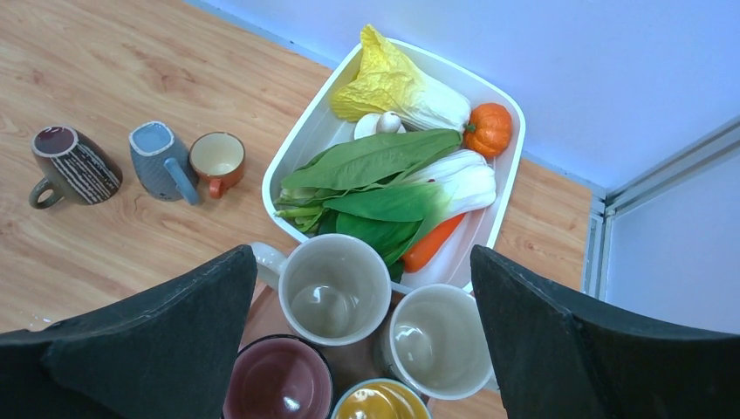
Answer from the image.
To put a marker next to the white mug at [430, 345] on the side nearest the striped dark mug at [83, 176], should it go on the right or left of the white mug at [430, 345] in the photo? Left
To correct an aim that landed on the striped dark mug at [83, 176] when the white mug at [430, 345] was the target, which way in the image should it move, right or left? Right
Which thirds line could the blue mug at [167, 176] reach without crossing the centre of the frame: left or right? Left
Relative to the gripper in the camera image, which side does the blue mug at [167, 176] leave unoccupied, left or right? Right
